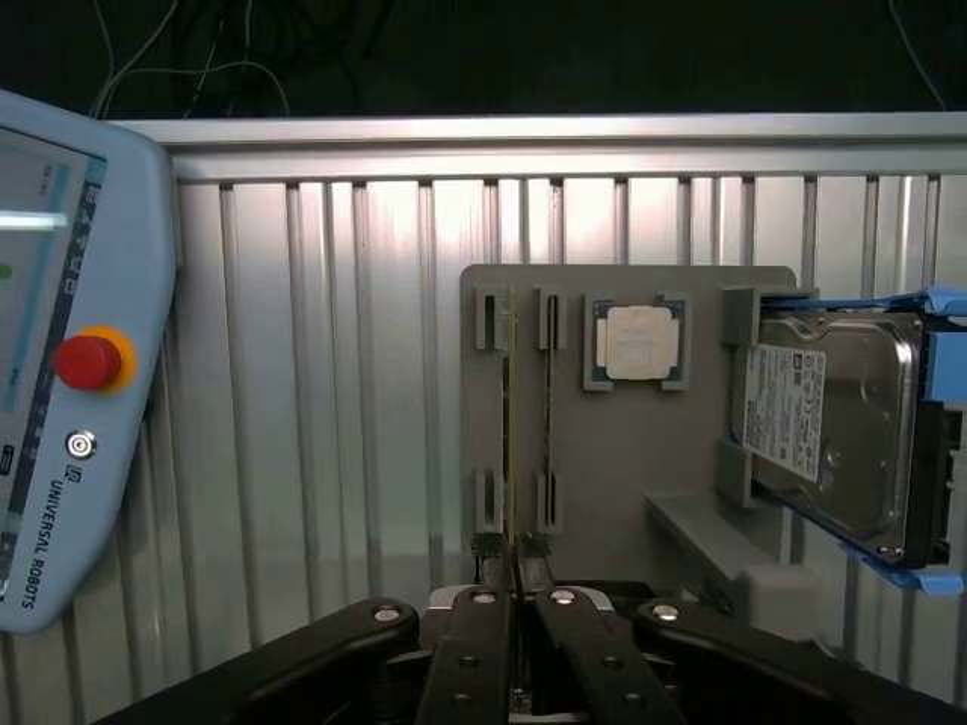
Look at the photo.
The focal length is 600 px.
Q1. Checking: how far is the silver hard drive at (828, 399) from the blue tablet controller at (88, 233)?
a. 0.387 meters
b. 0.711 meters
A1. a

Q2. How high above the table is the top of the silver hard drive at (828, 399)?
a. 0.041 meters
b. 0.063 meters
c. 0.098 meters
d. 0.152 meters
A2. d

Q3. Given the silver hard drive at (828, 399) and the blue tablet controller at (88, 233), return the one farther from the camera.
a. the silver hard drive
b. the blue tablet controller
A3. b

